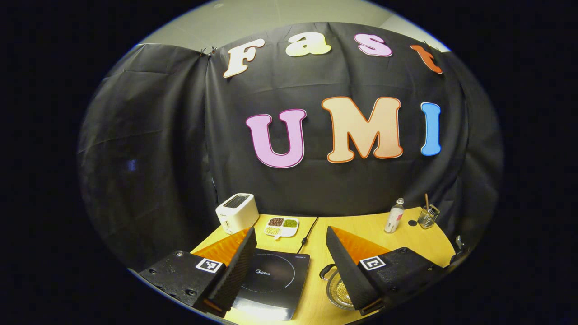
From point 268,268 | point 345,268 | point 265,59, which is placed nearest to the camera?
point 345,268

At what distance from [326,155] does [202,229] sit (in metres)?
0.841

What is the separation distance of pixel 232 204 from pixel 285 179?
0.270m

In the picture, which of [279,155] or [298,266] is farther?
[279,155]

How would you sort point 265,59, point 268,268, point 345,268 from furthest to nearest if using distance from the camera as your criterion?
point 265,59, point 268,268, point 345,268

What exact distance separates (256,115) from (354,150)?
0.455 meters

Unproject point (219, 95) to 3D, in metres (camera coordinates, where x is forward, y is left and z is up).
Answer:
(0.647, 0.391, 0.439)

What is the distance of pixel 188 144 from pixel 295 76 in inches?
26.44

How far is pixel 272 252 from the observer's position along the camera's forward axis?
1.303 ft

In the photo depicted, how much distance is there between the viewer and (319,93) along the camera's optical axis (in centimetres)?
50.5

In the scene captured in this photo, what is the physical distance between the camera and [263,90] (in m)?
0.567

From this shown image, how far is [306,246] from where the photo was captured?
468 millimetres

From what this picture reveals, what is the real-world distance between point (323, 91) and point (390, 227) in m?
0.678

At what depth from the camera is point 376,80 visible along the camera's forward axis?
0.421 meters

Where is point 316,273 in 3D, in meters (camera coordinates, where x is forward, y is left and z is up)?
(0.330, -0.086, -0.392)

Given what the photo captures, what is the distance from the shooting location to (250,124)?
2.050ft

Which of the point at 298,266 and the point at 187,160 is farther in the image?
the point at 187,160

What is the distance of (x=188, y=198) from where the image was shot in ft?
2.081

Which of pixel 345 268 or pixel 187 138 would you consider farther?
pixel 187 138

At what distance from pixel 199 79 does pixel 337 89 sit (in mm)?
817

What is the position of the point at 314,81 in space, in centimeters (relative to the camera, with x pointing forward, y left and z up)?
(49.7, -10.2, 39.1)

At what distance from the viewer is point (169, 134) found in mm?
522

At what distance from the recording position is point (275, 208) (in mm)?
706
